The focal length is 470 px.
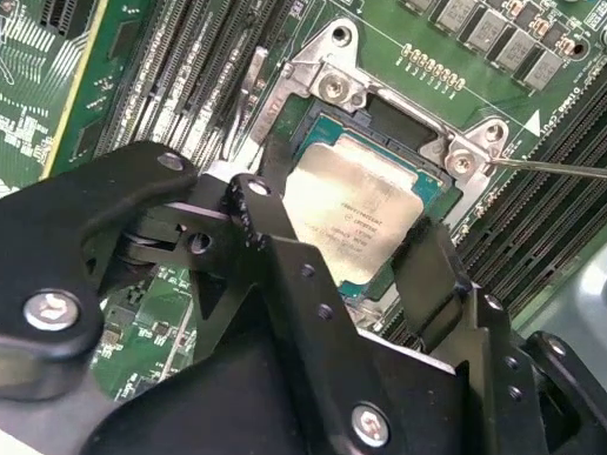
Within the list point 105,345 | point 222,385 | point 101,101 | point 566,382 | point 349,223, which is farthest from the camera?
point 105,345

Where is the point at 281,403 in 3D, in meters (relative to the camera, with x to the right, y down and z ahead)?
(-0.003, 0.025, 0.067)

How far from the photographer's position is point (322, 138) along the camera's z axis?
14.2 cm

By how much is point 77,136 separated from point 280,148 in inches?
2.20

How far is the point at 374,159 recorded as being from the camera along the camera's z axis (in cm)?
14.3

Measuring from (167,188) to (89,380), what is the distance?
1.73 inches

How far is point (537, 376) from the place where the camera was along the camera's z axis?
0.344ft

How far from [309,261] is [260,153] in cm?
6.7

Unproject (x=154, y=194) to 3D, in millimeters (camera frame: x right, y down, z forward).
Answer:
(-30, -7, 94)

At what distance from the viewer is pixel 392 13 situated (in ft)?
0.423

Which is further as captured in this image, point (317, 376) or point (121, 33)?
point (121, 33)

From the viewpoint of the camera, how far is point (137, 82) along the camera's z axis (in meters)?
0.138

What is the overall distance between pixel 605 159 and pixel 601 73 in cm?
2.8

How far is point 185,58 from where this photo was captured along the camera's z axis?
5.29 inches

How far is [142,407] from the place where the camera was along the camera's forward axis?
5.9 centimetres

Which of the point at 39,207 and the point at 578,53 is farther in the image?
the point at 578,53

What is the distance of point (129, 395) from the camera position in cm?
20.4

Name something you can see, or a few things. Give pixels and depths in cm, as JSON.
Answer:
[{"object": "cpu", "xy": [359, 209], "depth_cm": 15.1}]
